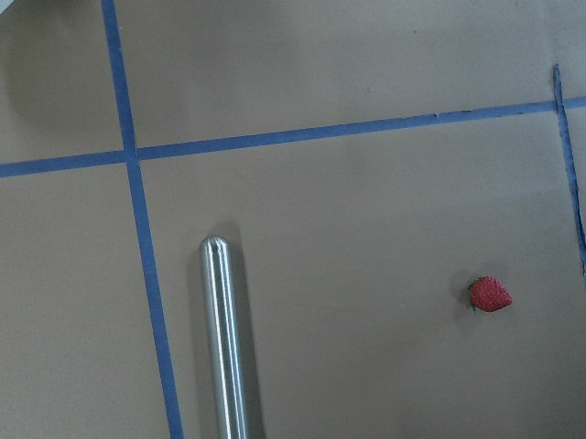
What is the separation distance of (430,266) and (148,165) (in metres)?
0.256

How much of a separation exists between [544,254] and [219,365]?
1.038 feet

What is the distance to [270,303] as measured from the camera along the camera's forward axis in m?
0.352

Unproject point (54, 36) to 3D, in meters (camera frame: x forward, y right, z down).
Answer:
(0.324, -0.182, -0.142)

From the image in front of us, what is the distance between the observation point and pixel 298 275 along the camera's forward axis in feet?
1.173

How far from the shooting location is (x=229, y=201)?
1.139ft

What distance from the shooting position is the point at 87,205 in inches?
12.82

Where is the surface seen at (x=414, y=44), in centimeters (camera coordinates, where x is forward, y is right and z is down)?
(38.3, 10.9, -16.0)

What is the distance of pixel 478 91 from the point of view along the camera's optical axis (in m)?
0.395

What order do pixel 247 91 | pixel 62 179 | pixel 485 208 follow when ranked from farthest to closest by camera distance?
1. pixel 485 208
2. pixel 247 91
3. pixel 62 179

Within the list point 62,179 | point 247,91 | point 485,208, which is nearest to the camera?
point 62,179

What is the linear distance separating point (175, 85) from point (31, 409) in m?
0.270

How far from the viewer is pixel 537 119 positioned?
408mm

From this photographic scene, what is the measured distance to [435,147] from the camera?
385 millimetres

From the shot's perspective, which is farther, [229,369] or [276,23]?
[276,23]

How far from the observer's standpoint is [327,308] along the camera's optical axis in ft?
1.186

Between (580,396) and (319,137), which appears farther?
(580,396)

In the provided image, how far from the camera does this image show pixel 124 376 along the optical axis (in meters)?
0.328

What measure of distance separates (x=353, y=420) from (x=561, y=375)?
8.30 inches

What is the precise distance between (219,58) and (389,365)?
0.298m

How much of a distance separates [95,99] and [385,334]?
0.305m

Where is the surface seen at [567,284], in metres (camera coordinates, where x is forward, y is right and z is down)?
(0.410, 0.264, 0.061)
